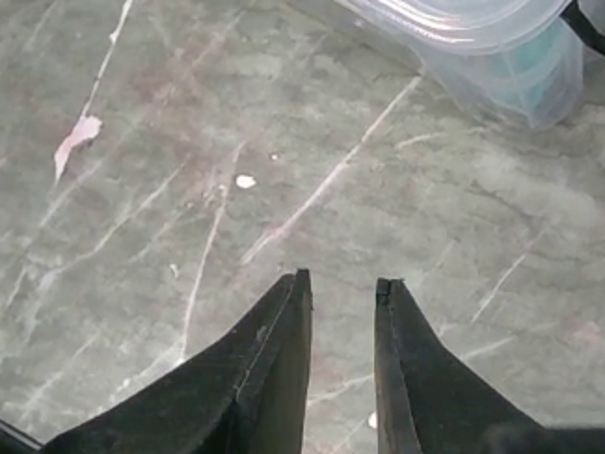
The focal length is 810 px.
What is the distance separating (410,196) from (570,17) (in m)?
0.12

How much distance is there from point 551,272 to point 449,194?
0.05 metres

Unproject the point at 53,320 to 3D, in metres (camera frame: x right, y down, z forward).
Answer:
(-0.105, 0.039, 0.354)

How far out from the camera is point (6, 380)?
36.0 cm

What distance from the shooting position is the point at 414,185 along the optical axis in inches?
11.95

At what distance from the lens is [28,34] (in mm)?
374

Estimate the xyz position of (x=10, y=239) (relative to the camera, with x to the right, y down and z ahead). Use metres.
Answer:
(-0.127, 0.005, 0.366)

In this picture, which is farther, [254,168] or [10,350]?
[10,350]

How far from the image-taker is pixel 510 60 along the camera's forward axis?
0.21 meters

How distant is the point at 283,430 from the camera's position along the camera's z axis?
0.11 m

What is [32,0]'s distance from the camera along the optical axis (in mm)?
375

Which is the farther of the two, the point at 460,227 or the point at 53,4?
the point at 53,4

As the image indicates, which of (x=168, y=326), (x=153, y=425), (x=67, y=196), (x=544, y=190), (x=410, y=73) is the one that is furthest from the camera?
(x=67, y=196)

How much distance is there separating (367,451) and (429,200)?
0.10m

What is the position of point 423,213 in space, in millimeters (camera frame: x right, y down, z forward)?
(46, -5, 301)

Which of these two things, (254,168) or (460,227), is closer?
(460,227)

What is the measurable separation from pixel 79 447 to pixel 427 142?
243mm

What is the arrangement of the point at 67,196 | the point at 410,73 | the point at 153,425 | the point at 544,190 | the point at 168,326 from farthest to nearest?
the point at 67,196, the point at 168,326, the point at 410,73, the point at 544,190, the point at 153,425

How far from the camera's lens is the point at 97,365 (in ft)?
1.13

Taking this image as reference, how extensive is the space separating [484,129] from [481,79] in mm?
67

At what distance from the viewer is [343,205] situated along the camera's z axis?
1.026 feet

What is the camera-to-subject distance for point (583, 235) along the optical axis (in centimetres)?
28.0

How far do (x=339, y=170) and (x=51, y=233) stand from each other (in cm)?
13.2
